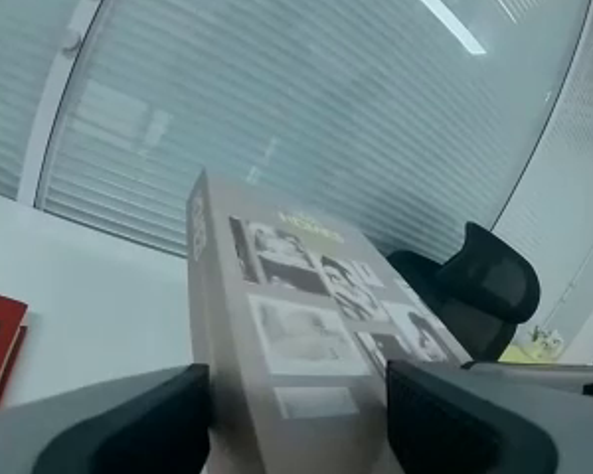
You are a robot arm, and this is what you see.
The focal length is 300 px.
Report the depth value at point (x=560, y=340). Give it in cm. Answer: 117.3 cm.
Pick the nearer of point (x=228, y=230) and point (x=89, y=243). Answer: Point (x=228, y=230).
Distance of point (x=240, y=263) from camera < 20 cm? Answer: Yes.
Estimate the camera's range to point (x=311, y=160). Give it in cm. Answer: 56.3 cm.
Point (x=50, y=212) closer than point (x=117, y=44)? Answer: No.
